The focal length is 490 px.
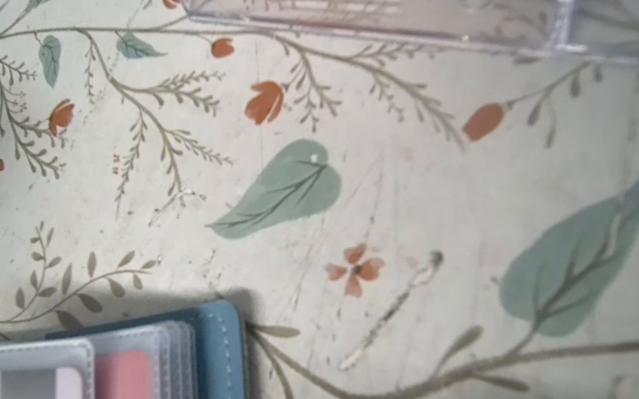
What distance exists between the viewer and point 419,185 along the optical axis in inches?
4.26

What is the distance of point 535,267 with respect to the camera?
0.095 meters

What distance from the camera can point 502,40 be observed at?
0.369ft

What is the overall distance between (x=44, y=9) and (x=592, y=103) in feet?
0.597

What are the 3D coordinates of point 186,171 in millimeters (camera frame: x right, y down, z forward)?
(-37, -7, 132)

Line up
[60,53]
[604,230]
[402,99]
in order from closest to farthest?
[604,230] → [402,99] → [60,53]

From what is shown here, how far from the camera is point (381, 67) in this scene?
0.122 m

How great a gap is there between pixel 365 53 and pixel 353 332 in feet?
0.205

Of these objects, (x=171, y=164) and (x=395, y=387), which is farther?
(x=171, y=164)

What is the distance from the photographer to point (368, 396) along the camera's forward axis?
3.74 inches

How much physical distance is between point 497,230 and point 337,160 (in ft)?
0.122

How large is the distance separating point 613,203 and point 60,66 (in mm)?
165

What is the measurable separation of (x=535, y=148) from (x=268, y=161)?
0.188 feet

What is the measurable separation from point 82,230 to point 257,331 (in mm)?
67

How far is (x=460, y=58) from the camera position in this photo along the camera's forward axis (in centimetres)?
11.6

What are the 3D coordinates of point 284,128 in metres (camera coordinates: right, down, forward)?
(-0.010, -0.016, 0.126)

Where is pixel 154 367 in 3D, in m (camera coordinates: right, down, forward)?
(-0.034, 0.032, 0.095)

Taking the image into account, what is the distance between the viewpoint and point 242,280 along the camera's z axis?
11.4 cm

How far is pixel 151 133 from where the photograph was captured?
14.1 centimetres

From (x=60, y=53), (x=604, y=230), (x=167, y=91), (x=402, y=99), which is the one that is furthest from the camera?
(x=60, y=53)

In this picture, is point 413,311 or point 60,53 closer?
point 413,311

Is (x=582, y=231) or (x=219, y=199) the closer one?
(x=582, y=231)

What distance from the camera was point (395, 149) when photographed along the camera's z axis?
0.371ft
